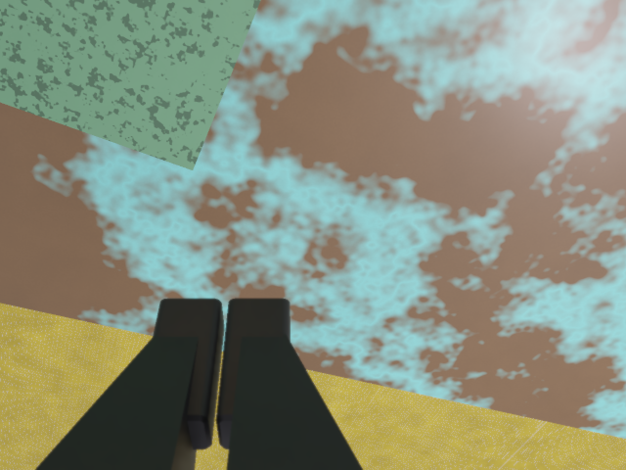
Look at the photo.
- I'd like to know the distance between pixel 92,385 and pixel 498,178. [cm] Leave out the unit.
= 143.7
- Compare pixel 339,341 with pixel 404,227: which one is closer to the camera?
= pixel 404,227
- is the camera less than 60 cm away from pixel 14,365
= Nope
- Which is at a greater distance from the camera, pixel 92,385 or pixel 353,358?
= pixel 92,385
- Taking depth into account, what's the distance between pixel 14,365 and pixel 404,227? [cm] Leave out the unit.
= 142.6
